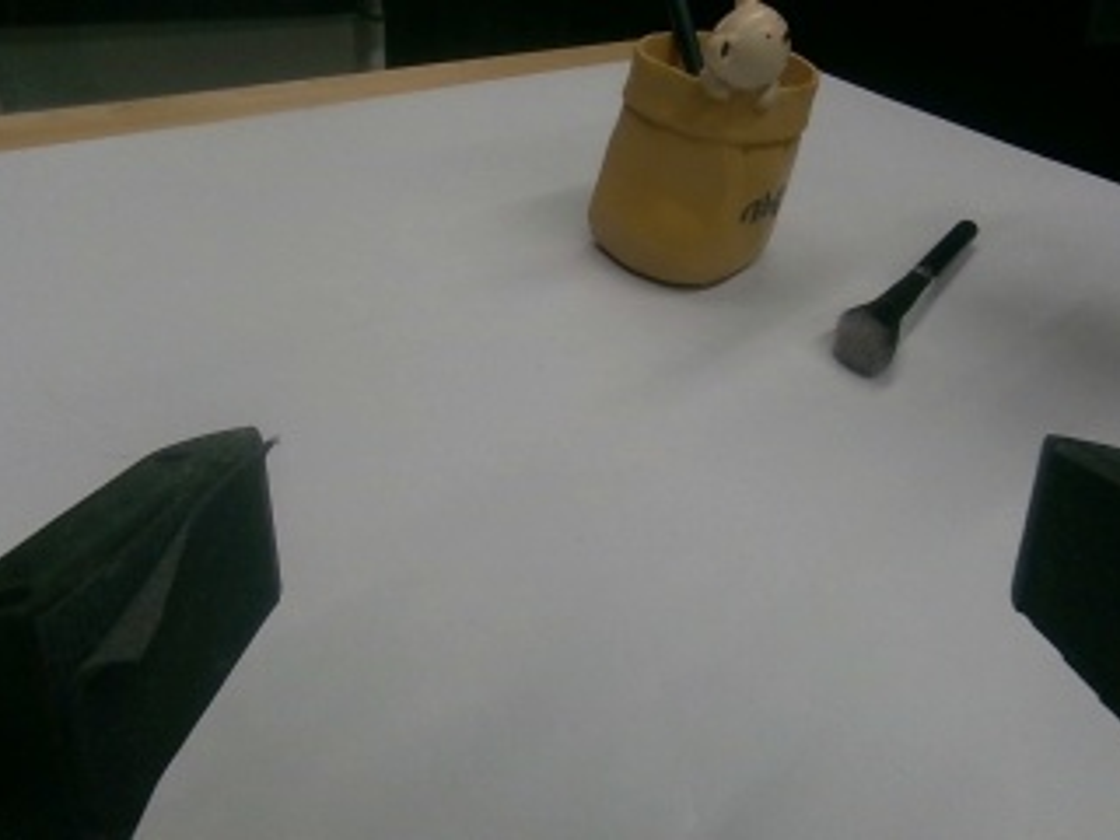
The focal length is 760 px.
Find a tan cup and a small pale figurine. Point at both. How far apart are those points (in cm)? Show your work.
Tan cup: pixel (698, 159), depth ~ 27.6 cm
Small pale figurine: pixel (750, 47), depth ~ 24.4 cm
Difference across the image ~ 2.8 cm
Depth difference = 27.6 - 24.4 = 3.2 cm
Straight-line distance = sqrt(difference across the image**2 + depth difference**2) = sqrt(2.8**2 + 3.2**2) = 4.3 cm
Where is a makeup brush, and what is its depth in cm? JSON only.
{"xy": [869, 334], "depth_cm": 27.3}
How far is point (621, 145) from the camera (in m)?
0.292
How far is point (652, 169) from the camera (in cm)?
28.5
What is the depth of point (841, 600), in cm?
19.9
